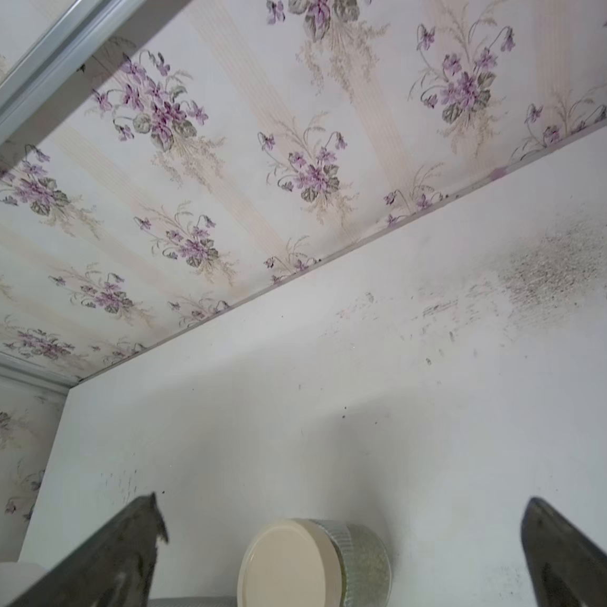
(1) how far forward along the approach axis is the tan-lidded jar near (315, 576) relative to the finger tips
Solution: 8.2 centimeters
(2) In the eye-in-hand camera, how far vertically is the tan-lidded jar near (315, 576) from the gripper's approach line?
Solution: 17.4 centimeters down
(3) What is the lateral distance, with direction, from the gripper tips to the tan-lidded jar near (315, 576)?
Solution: 1.7 centimeters left
